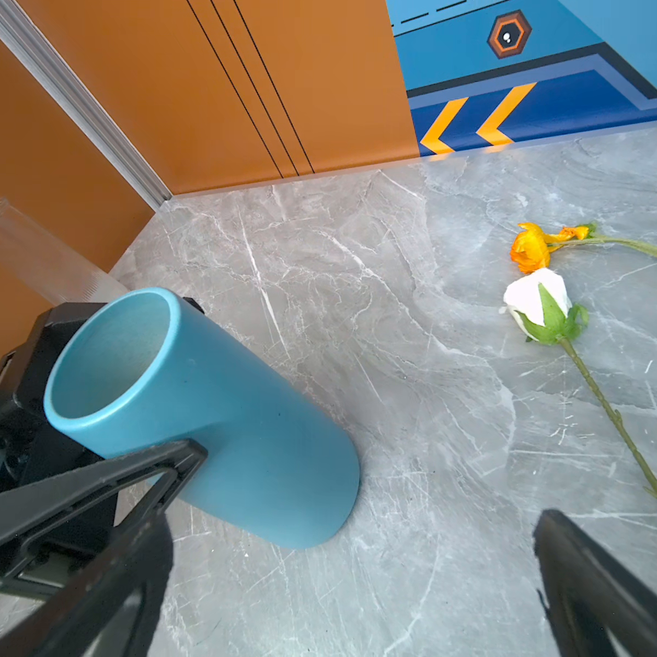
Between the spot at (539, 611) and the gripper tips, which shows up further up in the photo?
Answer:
the gripper tips
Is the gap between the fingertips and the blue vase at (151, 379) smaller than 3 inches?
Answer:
no
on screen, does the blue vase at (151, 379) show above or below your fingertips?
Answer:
above
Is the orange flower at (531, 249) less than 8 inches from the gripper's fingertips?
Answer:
no
